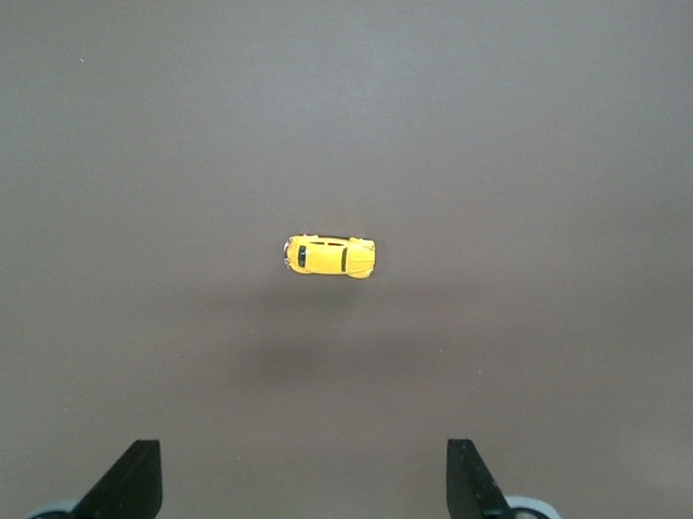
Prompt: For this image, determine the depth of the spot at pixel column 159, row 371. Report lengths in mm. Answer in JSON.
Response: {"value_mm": 630}

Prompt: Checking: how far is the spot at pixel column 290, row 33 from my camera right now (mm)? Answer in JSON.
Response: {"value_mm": 552}

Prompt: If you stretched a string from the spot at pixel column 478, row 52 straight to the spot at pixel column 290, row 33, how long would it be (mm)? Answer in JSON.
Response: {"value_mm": 216}

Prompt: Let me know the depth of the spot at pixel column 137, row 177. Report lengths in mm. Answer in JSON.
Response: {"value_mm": 581}

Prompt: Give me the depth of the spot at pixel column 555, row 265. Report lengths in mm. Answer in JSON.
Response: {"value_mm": 608}

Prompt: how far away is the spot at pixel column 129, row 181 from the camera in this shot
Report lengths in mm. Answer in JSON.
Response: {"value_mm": 582}

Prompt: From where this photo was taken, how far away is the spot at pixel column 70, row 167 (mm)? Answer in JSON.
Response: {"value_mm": 578}

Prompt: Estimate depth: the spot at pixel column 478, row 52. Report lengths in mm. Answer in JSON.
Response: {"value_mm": 558}

